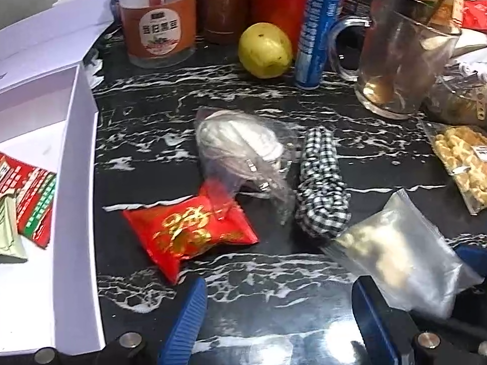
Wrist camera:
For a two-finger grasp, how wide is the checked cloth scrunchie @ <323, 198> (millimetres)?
Looks like 31 millimeters.
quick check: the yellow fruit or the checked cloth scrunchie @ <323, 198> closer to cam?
The checked cloth scrunchie is closer.
